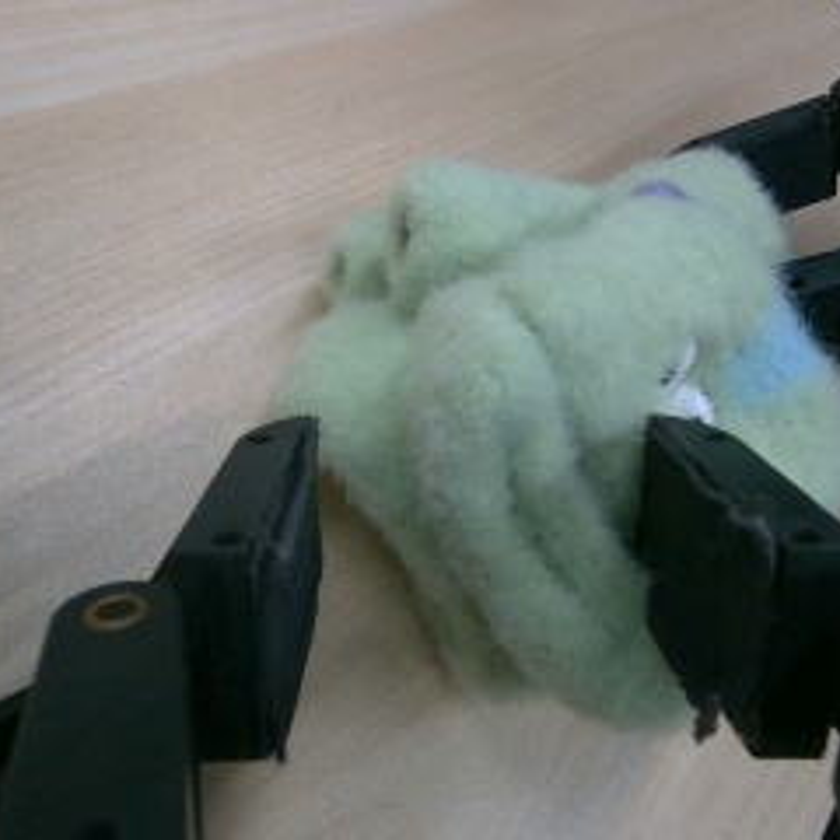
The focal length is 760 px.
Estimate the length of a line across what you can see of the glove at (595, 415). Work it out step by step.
True span ≈ 7.4 cm
Opposite edges: (395, 551), (786, 287)
Span in pixels = sqrt((786 - 395)^2 + (551 - 287)^2) = 472 px
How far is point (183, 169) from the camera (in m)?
0.14
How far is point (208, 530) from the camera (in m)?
0.07
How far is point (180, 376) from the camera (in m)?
0.12
